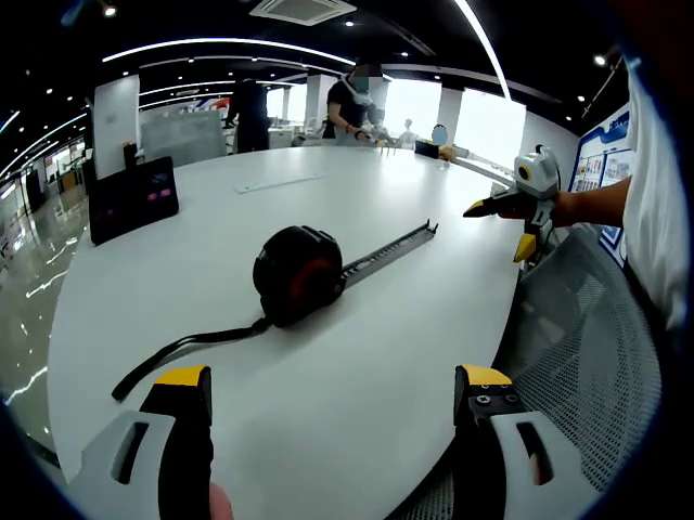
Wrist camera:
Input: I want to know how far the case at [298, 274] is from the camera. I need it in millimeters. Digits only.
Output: 183
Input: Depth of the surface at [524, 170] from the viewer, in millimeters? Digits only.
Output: 254
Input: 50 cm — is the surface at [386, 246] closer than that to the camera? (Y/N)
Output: Y
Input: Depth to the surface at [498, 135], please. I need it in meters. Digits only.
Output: 3.508
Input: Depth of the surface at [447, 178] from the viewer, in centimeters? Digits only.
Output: 100.1
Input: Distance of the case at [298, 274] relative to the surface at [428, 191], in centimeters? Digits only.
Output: 66.6
